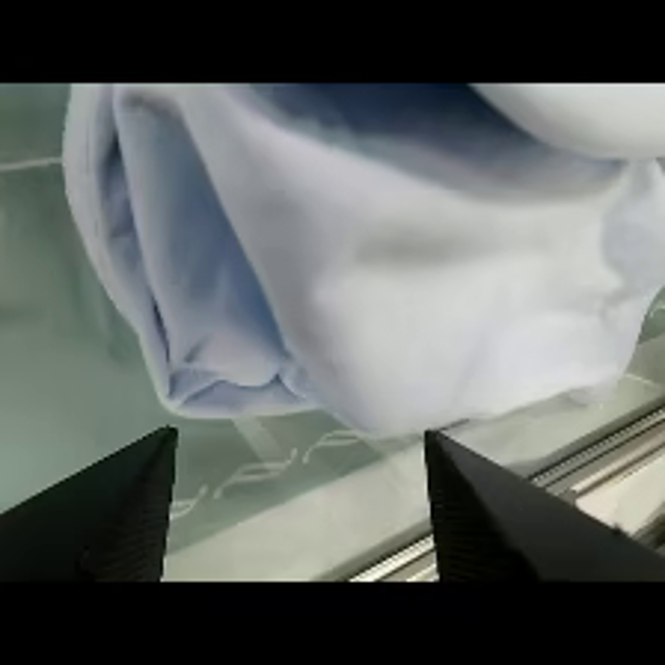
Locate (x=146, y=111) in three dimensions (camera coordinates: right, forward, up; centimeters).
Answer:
(-3.9, 17.0, 5.6)

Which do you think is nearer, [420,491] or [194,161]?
[194,161]

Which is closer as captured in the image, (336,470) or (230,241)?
(230,241)

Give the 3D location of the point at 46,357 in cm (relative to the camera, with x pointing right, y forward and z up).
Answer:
(-6.7, 18.2, -0.3)

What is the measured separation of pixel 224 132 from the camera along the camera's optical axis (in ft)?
0.599

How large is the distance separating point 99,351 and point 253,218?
0.055 m

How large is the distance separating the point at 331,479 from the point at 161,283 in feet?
0.378

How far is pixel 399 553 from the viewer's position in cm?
31.9

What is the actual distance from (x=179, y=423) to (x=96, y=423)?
1.08 inches

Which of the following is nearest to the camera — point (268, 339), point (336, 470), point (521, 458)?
point (268, 339)

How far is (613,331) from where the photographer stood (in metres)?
0.339

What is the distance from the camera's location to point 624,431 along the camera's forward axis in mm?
406

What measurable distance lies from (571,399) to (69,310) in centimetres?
26.2

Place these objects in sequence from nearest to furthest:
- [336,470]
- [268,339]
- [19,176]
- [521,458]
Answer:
1. [19,176]
2. [268,339]
3. [336,470]
4. [521,458]

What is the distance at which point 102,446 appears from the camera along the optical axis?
8.05 inches

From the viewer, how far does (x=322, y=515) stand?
277 millimetres

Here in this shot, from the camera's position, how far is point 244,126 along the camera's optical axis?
0.605 feet

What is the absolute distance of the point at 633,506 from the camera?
1.510ft

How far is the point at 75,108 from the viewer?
0.162 meters

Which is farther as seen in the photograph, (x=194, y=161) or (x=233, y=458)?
(x=233, y=458)

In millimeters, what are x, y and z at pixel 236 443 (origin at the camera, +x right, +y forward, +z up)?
(-24, 235, -33)

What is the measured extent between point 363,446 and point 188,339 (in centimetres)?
10.0

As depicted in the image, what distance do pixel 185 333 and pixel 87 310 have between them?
0.096 ft
